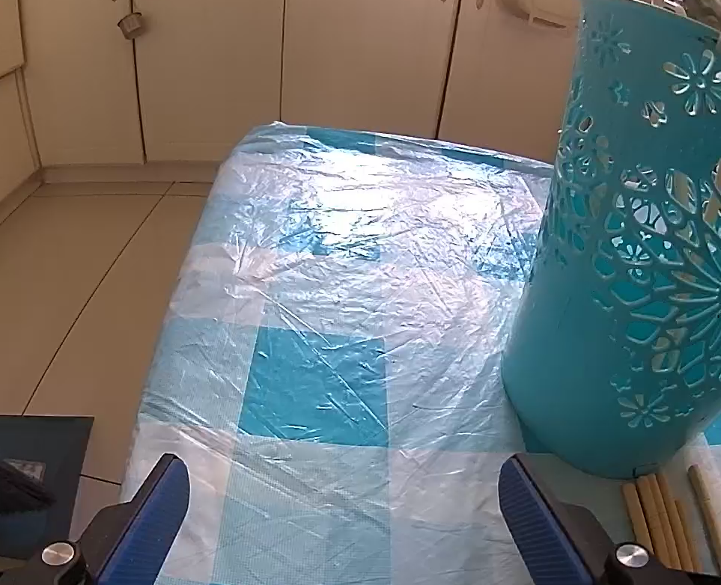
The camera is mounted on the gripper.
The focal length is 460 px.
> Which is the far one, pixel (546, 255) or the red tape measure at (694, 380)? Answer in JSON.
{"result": null}
